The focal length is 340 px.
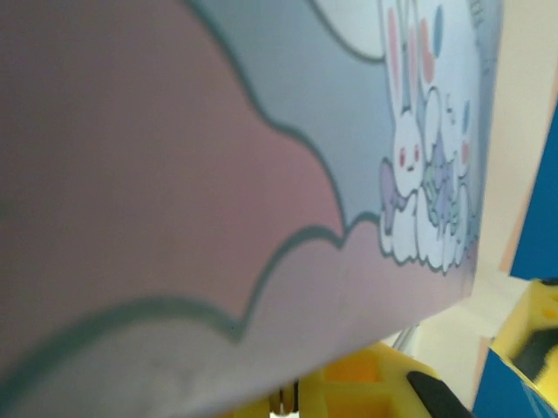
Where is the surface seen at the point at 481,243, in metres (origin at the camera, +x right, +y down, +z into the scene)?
(0.349, 0.060, 0.588)

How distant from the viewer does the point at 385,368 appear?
0.064 m

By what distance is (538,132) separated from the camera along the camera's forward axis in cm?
51.0

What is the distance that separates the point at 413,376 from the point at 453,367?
2.450 feet

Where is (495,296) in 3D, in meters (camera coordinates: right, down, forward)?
(0.380, 0.155, 0.596)

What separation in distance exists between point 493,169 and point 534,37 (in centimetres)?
19.4

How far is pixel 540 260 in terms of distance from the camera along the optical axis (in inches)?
21.47

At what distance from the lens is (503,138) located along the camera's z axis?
535mm

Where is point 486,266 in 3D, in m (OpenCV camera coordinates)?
(0.360, 0.102, 0.593)

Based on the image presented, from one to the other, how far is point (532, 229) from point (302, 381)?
0.627 meters

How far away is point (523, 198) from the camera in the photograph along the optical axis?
0.539 m

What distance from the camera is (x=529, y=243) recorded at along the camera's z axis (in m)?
0.548

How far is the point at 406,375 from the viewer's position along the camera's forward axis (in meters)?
0.061

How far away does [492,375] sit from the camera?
2.059ft

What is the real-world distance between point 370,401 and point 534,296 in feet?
0.329

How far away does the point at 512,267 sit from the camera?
0.571 metres
